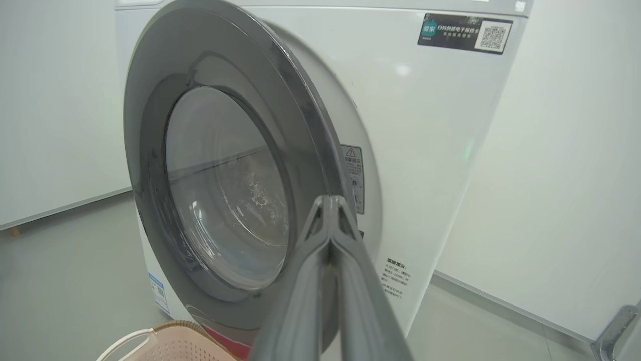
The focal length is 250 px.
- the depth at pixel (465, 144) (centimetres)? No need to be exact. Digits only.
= 18
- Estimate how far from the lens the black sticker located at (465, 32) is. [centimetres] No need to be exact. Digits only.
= 16
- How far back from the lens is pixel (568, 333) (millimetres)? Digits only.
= 734
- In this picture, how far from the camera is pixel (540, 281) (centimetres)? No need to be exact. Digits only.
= 69
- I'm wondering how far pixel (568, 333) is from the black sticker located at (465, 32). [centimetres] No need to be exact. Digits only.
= 107
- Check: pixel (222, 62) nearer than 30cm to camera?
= Yes
